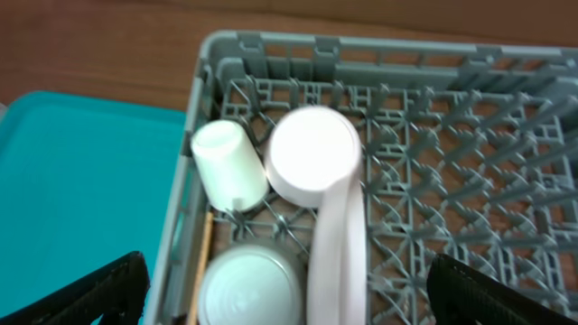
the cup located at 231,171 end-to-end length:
10.2 centimetres
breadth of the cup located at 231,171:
6.4 centimetres
